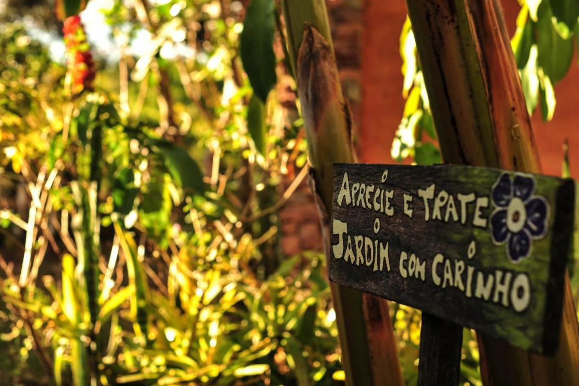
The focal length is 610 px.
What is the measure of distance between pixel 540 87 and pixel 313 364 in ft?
4.52

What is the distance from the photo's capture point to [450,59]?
4.02 feet

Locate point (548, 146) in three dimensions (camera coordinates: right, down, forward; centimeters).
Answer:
(155, -28, 365)

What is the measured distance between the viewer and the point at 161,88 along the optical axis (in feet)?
11.0

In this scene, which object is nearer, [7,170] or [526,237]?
[526,237]

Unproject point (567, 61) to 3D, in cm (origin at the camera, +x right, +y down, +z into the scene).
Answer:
(85, -40, 186)

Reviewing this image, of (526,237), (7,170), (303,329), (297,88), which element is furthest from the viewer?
(7,170)

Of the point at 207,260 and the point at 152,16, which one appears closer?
the point at 207,260

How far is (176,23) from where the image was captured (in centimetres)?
270

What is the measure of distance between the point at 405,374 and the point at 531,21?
1274 mm

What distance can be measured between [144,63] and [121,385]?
4.68ft

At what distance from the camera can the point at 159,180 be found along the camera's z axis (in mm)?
2521

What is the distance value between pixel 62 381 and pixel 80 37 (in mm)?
1551

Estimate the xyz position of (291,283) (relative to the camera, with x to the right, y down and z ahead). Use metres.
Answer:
(0.01, 0.45, 3.10)

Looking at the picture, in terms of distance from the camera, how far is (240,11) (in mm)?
4043

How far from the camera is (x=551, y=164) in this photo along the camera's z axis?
12.0ft

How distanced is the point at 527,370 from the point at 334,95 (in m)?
0.70

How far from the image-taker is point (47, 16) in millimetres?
9998

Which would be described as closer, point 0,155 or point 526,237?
point 526,237

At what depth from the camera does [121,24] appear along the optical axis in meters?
3.35

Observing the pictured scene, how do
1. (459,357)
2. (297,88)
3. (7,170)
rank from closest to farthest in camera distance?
(459,357) → (297,88) → (7,170)

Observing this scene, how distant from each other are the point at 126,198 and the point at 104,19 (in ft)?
3.63

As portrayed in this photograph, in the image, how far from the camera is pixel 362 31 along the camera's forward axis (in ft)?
12.2
